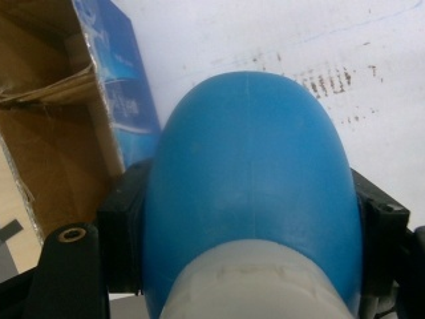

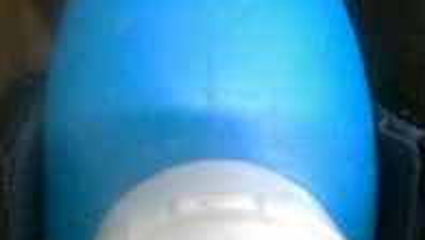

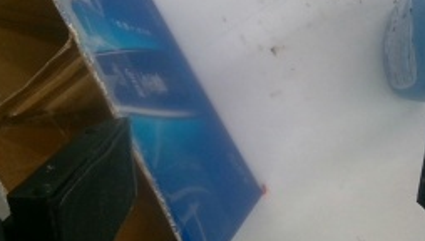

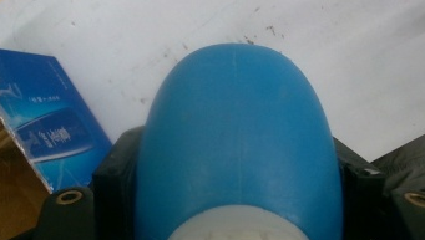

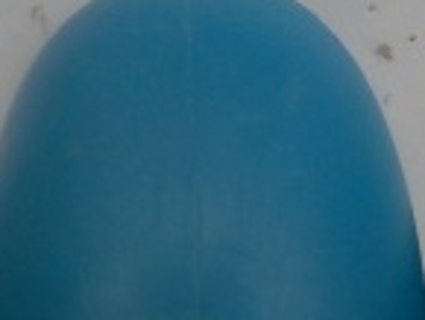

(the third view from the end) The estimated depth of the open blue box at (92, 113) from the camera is 35.1 cm.
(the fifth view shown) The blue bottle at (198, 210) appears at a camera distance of 7.4 cm.
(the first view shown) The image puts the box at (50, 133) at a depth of 30.7 cm.
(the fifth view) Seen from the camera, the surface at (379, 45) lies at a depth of 22.7 cm.
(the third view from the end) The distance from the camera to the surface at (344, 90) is 32.7 cm.
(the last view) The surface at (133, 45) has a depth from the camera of 8.7 cm.
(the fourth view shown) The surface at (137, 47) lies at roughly 39.9 cm from the camera.
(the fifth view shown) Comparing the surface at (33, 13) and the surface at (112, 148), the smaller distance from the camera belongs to the surface at (112, 148).
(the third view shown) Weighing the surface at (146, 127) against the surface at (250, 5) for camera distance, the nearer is the surface at (146, 127).
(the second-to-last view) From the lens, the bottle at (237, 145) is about 7.1 cm away.
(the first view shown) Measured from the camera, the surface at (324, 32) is 37.4 cm away.
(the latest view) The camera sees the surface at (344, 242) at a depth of 7.9 cm.
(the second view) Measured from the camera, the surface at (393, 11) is 11.5 cm away.
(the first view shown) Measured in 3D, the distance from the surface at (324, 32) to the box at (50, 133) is 35.4 cm.
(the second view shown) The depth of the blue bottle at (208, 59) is 7.2 cm.
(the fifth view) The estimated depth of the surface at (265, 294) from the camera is 7.1 cm.
